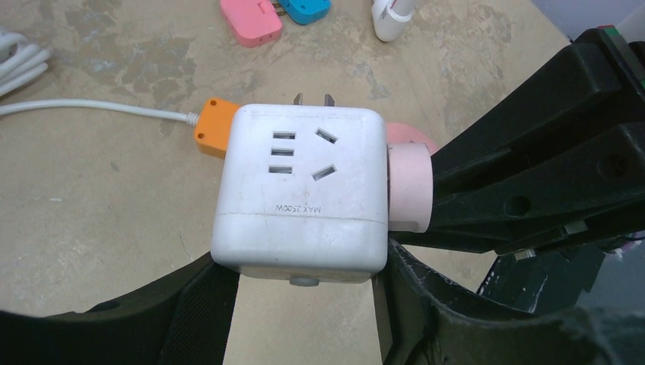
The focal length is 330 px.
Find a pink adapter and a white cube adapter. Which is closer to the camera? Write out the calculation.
Pink adapter: pixel (251, 19), depth ≈ 36.7 cm
White cube adapter: pixel (300, 190), depth ≈ 10.4 cm
Comparison: 10.4 < 36.7
Closer: white cube adapter
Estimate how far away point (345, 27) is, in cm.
42.0
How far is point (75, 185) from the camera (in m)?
0.29
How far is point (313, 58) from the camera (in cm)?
39.6
